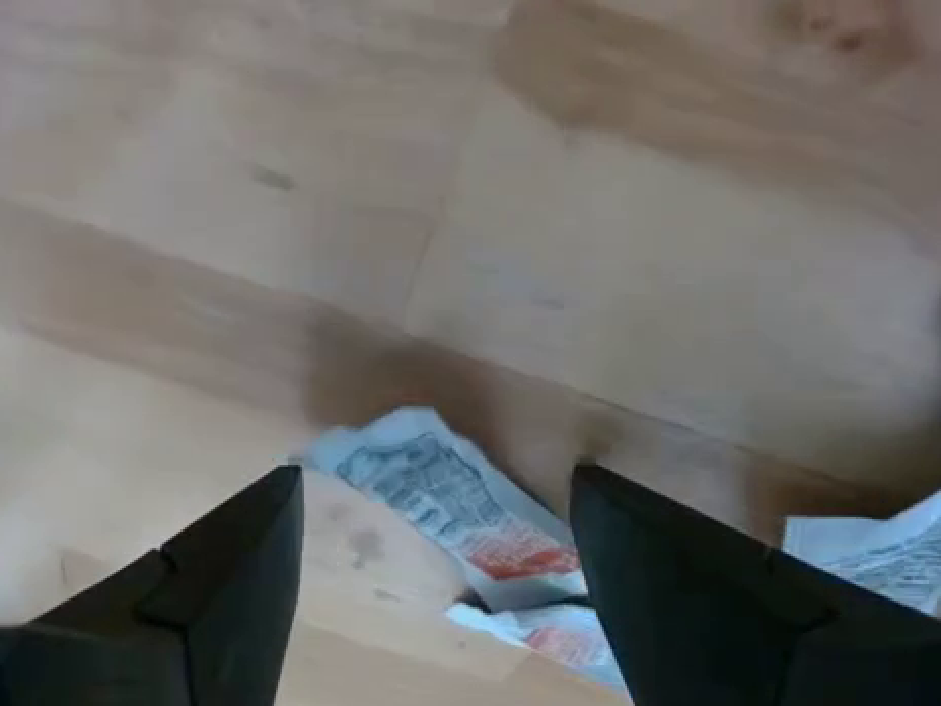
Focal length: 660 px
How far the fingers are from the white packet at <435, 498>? 7 millimeters
